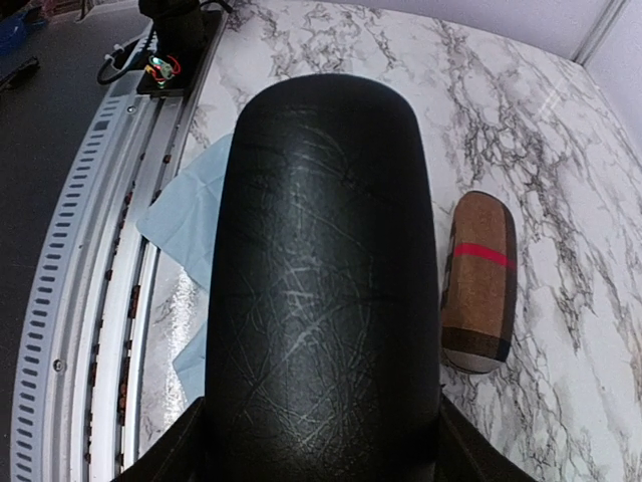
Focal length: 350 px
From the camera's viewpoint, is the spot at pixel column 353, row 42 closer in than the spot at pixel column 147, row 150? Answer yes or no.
no
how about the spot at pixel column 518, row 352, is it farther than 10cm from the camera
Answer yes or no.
yes
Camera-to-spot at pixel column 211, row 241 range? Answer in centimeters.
27cm
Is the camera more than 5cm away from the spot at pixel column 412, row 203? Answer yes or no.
yes
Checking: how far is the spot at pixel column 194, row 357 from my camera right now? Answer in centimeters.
23cm
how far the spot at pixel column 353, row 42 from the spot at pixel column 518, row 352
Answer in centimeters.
42cm
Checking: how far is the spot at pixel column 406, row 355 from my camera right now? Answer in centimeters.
7cm
